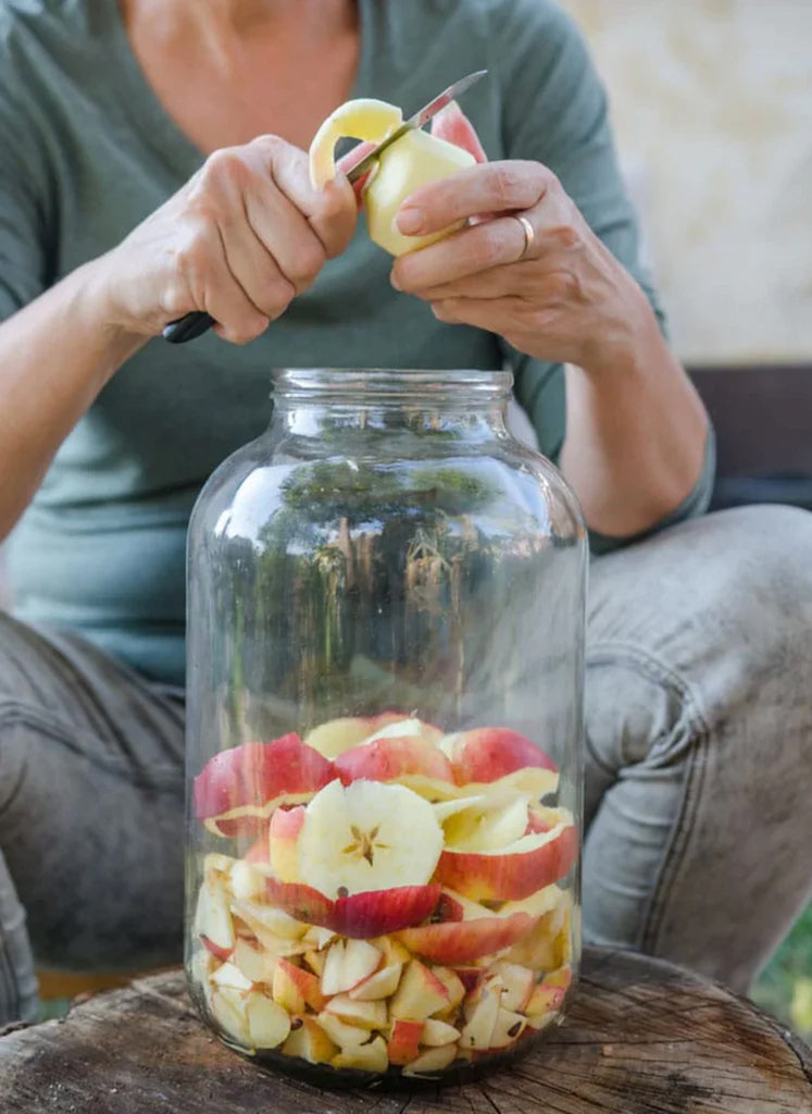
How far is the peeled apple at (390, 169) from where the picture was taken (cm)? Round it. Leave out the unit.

90

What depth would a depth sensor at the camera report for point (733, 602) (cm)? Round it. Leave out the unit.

107

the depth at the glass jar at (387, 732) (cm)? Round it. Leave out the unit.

87

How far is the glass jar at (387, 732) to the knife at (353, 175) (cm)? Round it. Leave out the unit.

24

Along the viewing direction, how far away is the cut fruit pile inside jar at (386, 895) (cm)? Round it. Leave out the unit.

84

